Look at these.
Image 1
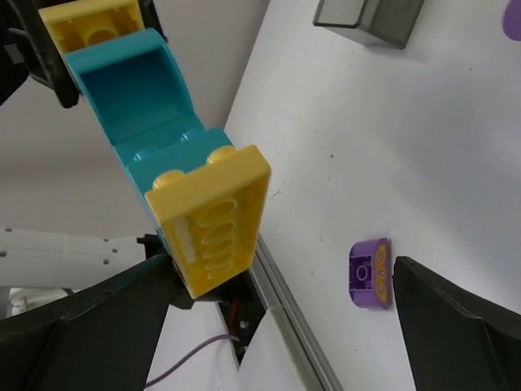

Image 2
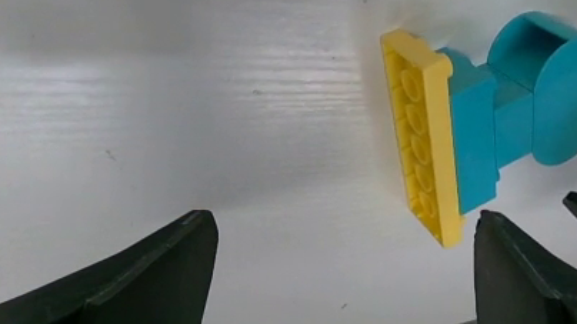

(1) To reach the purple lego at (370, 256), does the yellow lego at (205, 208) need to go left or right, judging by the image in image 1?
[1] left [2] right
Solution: [2] right
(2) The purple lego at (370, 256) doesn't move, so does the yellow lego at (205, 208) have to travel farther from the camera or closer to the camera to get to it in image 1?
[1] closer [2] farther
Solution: [2] farther
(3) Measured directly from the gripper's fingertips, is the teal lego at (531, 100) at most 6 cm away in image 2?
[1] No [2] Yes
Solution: [1] No
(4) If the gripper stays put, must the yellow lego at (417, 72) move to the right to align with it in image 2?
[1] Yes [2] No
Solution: [2] No
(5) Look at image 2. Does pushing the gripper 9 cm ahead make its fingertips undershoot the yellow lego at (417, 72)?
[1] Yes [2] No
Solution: [2] No
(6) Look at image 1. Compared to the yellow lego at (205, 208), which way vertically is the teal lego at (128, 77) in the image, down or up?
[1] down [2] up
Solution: [2] up
